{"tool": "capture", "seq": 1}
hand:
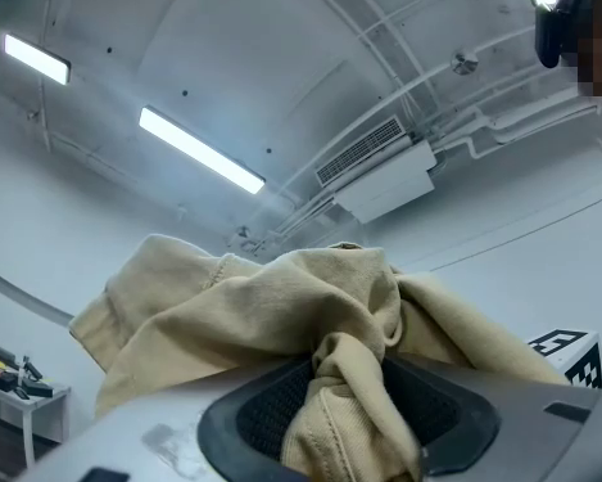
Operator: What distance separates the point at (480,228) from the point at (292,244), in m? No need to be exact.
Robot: 2.6m
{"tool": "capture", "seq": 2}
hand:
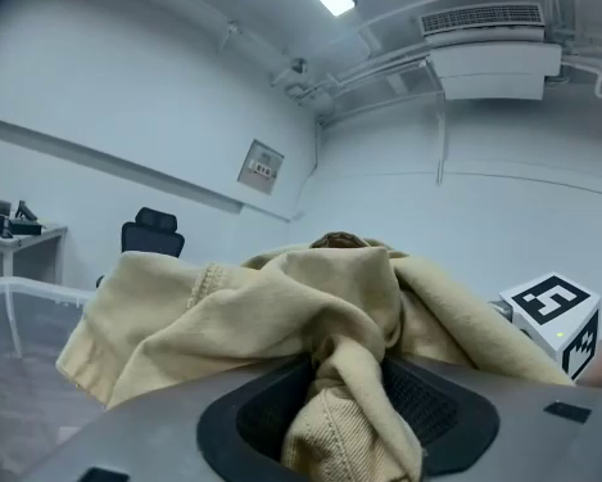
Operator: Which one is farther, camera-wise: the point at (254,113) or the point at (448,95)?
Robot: the point at (254,113)
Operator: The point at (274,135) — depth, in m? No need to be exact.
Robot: 2.4m
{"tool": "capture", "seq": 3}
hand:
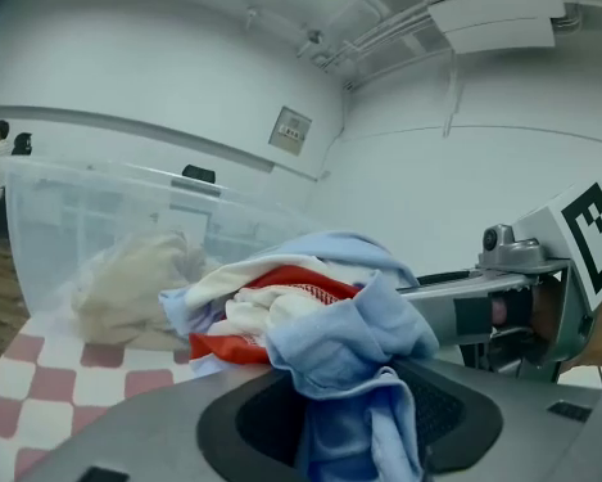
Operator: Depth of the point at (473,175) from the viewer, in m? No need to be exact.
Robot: 1.0m
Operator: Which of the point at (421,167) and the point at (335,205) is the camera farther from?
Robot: the point at (335,205)
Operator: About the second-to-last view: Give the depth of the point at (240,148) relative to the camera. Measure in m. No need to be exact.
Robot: 2.2m
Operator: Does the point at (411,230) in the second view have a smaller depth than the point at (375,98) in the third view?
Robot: yes
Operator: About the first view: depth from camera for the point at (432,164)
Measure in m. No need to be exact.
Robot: 1.4m
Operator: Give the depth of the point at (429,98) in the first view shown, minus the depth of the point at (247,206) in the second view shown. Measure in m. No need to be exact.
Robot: -1.1m
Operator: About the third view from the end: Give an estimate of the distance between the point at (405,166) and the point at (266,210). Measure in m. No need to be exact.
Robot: 1.7m
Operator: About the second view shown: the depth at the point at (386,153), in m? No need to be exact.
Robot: 1.9m
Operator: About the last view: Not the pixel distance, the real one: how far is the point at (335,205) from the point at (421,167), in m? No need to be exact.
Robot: 1.2m
